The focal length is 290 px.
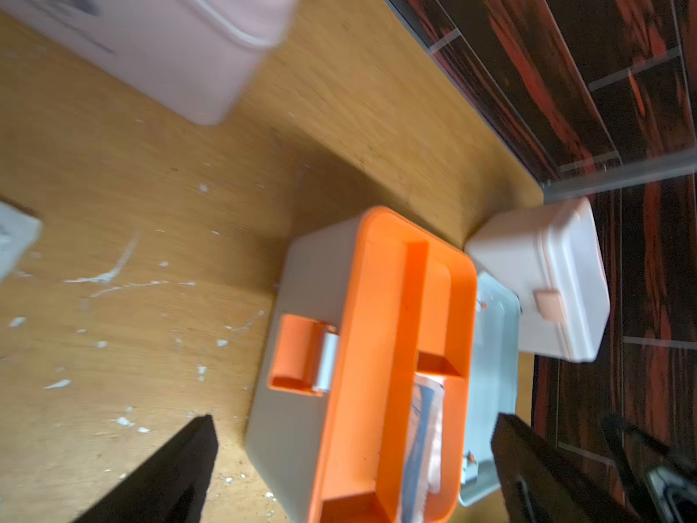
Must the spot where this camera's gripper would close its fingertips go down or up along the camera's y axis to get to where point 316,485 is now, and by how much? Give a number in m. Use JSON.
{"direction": "down", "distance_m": 0.072}

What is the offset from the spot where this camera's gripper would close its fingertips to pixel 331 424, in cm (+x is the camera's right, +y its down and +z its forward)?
(-1.0, 4.2, 8.3)

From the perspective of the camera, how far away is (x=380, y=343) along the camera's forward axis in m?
0.240

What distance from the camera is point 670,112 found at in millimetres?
510

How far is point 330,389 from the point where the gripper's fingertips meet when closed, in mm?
89

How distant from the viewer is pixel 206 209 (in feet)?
0.867

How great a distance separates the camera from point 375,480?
22.6 cm

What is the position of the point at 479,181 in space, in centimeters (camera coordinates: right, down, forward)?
(25.7, -14.6, 57.5)

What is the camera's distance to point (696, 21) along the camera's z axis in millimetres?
384

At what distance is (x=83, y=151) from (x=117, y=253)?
73 millimetres

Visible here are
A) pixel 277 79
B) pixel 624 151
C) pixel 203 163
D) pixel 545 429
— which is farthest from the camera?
pixel 545 429

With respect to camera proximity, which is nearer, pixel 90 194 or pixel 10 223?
pixel 10 223

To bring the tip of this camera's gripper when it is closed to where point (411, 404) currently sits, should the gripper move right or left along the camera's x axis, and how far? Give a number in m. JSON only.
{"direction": "right", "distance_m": 0.052}

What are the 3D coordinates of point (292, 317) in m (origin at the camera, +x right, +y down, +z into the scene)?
(-0.037, 0.036, 0.196)

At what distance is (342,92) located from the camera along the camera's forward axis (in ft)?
1.222

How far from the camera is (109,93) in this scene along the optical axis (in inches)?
8.96

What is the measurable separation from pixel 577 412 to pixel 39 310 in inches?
34.21

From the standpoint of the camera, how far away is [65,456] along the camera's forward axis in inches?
7.82

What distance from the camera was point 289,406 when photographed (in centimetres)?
21.6

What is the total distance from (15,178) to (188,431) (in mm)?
226

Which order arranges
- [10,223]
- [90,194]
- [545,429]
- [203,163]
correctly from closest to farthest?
[10,223] < [90,194] < [203,163] < [545,429]

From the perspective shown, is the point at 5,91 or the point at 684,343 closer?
the point at 5,91

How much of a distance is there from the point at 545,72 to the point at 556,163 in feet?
0.859

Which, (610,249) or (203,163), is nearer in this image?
(203,163)

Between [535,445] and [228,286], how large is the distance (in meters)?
0.256

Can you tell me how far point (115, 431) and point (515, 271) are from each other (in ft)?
1.636

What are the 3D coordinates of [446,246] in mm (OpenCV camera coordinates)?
(87, -12, 258)
